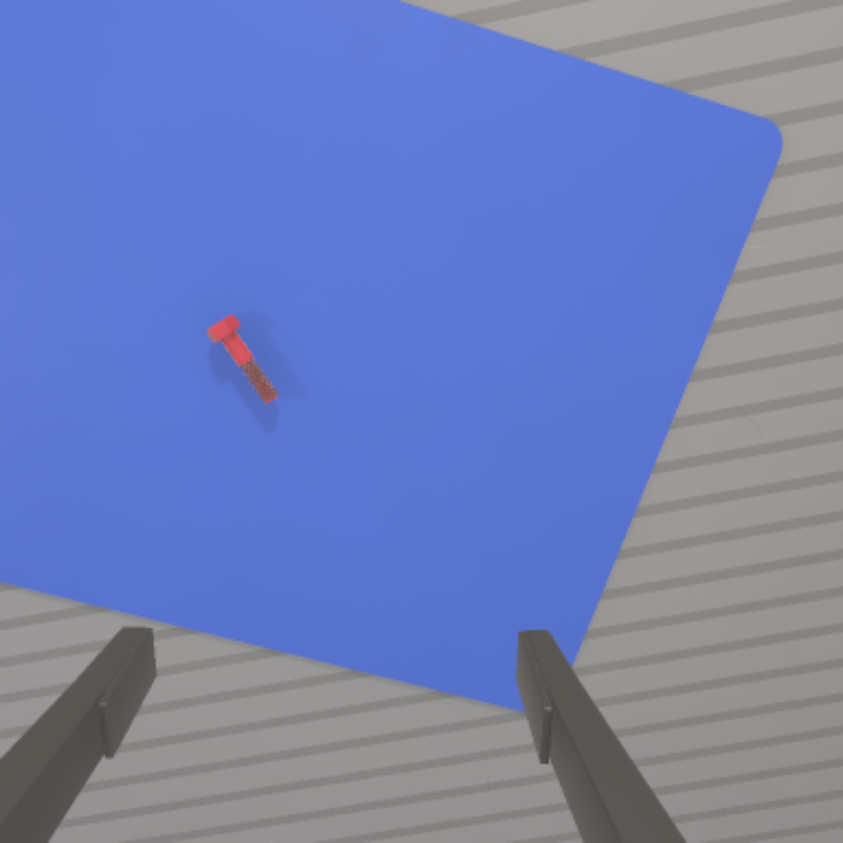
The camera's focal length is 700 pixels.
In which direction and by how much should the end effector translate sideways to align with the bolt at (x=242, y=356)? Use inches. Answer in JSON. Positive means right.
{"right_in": -2.1}
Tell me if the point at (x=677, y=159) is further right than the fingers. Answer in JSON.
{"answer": true}
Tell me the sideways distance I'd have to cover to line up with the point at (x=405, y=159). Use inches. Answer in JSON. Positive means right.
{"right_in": 0.7}
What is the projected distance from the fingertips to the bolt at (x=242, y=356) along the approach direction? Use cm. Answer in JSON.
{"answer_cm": 17.5}
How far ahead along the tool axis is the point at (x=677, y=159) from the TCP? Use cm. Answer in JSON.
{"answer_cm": 18.7}
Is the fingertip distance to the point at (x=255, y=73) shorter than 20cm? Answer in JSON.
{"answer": false}
